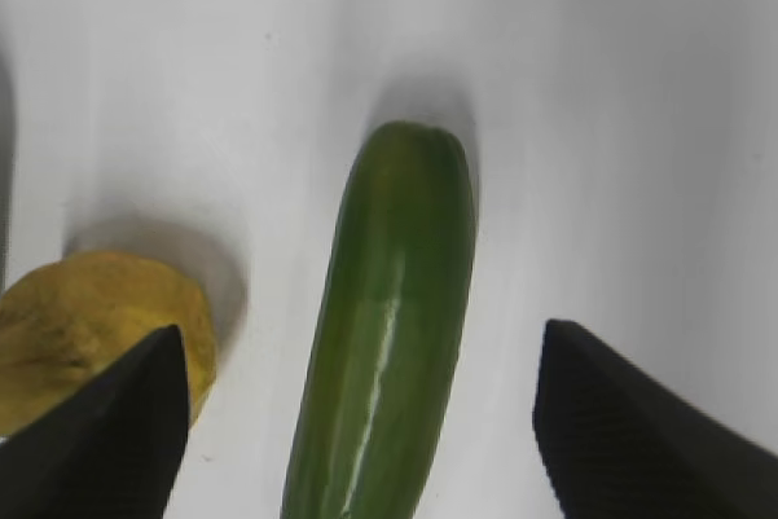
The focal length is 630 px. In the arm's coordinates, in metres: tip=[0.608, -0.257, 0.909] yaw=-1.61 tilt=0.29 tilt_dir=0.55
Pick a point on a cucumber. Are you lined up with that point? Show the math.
Cucumber: pixel (387, 335)
Where the gripper would land: (394, 279)
Error right in the picture ~ -0.001 m
Error up in the picture ~ -0.016 m
Picture right, in the arm's axes = (cos(yaw), sin(yaw)) = (cos(-1.61), sin(-1.61)) = (-0.039, -0.999)
Picture up, in the arm's axes = (-sin(yaw), cos(yaw)) = (0.999, -0.039)
Move = error right * picture right + error up * picture up = -0.001 * (-0.039, -0.999) + (-0.016) * (0.999, -0.039) = (-0.016, 0.002) m
Goal = tip + move = (0.608, -0.257) + (-0.016, 0.002) = (0.592, -0.255) m
Length of the move = sqrt((-0.016)**2 + 0.002**2) = 0.016 m
Lined up (within 0.02 m)? 0.016 < 0.02, so yes
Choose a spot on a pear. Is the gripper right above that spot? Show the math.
Pear: pixel (80, 309)
Where the gripper would land: (394, 279)
Error right in the picture ~ -0.095 m
Error up in the picture ~ -0.011 m
Picture right, in the arm's axes = (cos(yaw), sin(yaw)) = (cos(-1.61), sin(-1.61)) = (-0.039, -0.999)
Picture up, in the arm's axes = (-sin(yaw), cos(yaw)) = (0.999, -0.039)
Move = error right * picture right + error up * picture up = -0.095 * (-0.039, -0.999) + (-0.011) * (0.999, -0.039) = (-0.007, 0.095) m
Goal = tip + move = (0.608, -0.257) + (-0.007, 0.095) = (0.601, -0.162) m
Length of the move = sqrt((-0.007)**2 + 0.095**2) = 0.095 m
Lined up (within 0.02 m)? 0.095 >= 0.02, so no
